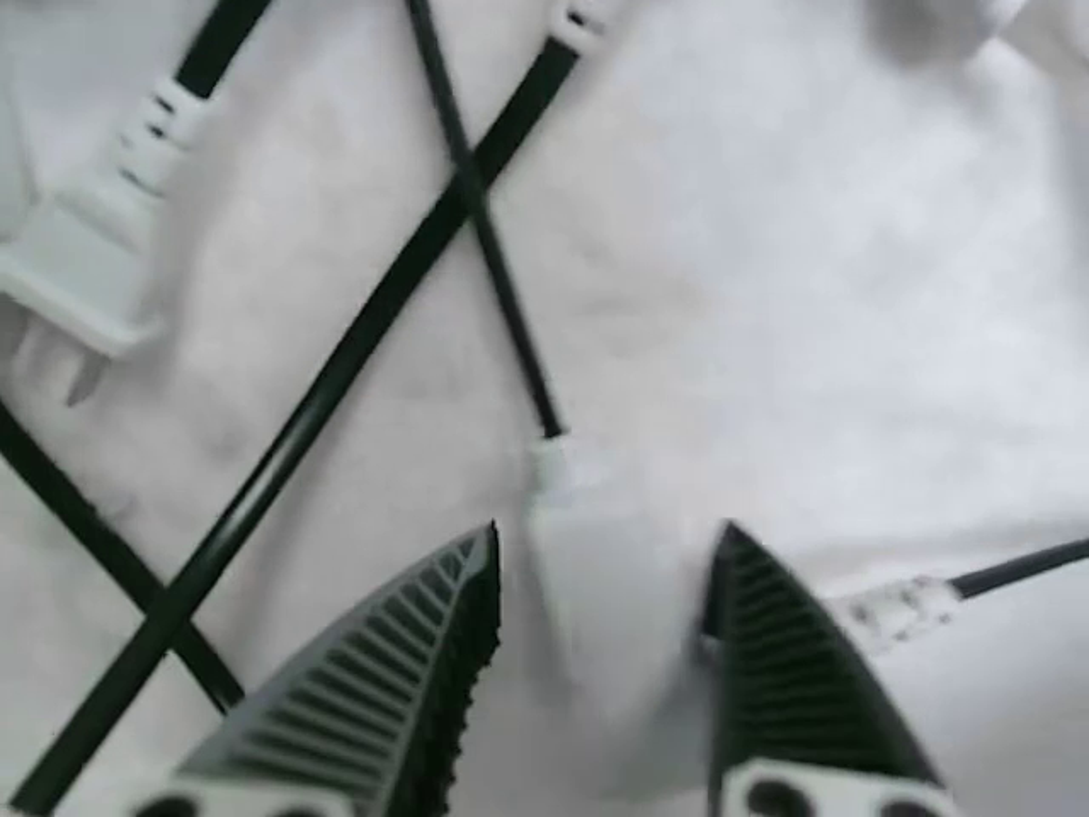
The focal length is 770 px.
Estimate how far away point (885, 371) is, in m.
0.127
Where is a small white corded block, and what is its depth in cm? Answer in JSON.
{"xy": [887, 617], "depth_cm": 13.6}
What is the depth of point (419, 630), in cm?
10.1
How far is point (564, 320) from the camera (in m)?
0.126
